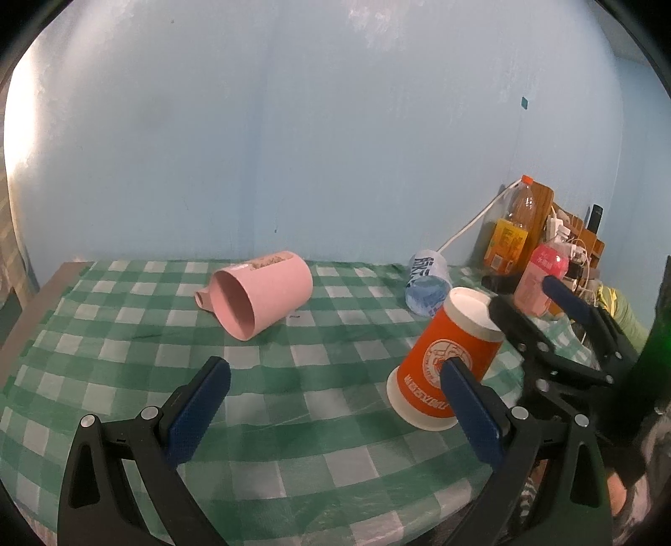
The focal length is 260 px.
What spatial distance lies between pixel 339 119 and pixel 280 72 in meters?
0.115

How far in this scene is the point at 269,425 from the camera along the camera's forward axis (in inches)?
6.72

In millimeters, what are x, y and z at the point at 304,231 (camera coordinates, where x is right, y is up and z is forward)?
(-47, 83, 409)

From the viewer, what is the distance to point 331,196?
393mm

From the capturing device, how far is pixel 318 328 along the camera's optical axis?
0.287 meters

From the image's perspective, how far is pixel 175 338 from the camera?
0.221 metres

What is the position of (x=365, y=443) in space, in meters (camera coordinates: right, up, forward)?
(0.025, -0.126, 0.172)

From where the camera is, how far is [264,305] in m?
0.225

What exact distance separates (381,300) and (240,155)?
11.43 inches

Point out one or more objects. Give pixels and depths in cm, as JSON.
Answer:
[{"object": "green checked tablecloth", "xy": [294, 378], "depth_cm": 21.8}, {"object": "pink mug", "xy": [260, 300], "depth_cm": 22.1}]

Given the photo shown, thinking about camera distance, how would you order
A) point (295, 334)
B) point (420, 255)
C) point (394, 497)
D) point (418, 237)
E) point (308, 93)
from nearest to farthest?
point (394, 497) → point (295, 334) → point (308, 93) → point (420, 255) → point (418, 237)

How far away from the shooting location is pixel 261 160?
0.329 m

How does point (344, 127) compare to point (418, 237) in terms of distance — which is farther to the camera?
point (418, 237)

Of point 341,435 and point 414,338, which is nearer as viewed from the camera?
point 341,435

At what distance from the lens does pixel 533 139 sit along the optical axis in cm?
44.7

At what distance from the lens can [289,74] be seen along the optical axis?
270mm

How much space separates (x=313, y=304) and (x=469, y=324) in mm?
208

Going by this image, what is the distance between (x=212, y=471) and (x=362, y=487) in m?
0.104
